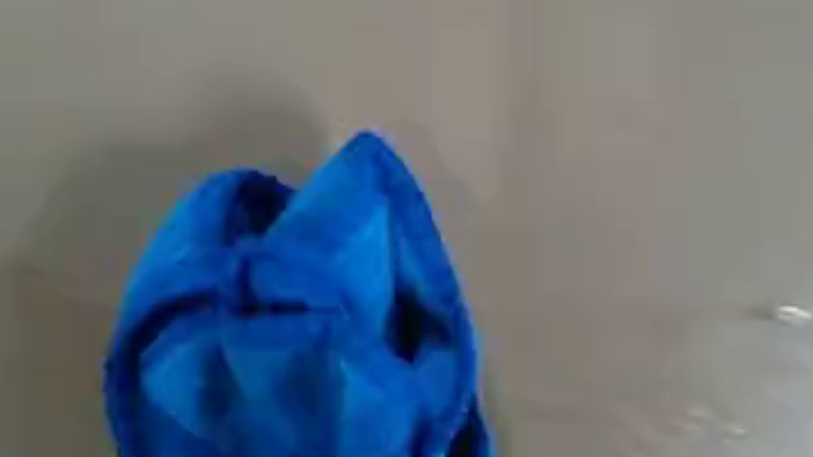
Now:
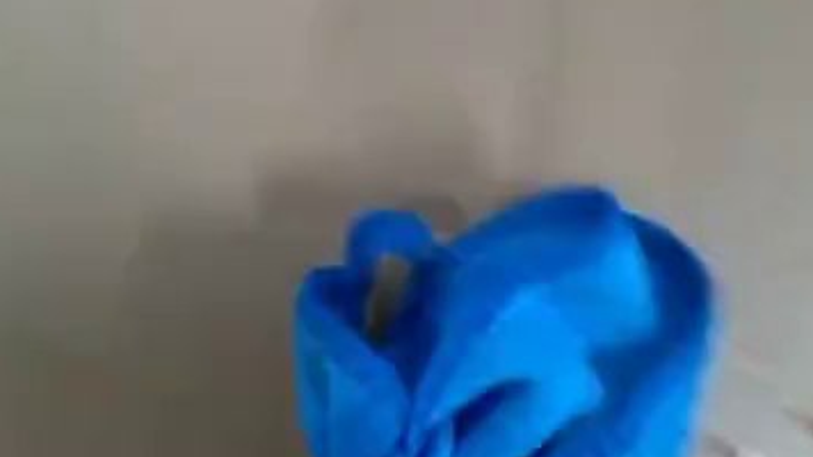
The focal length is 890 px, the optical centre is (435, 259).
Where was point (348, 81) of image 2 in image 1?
[654, 22]
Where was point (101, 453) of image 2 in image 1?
hidden
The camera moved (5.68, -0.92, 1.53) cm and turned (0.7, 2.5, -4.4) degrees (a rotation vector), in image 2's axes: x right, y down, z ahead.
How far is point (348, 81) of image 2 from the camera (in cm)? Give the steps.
Same point in image 1: (654, 22)
Lens distortion: small
Without the rotation = (654, 22) rotated by (-0.7, -2.5, 4.4) degrees = (629, 52)
Shift in x = 629 - 348 = 281 px
Pixels from centre = 629 - 435 = 194 px
Depth = (focal length × move right - pixels from centre × move ahead) / shift = (890 × 5.68 - 194 × 1.53) / 281 = (5055.2 - 296.82) / 281 = 4758.38 / 281 = 16.9 cm
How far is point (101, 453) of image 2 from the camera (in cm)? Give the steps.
Same point in image 1: hidden, so can't triangulate
Depth ≈ 16.6 cm
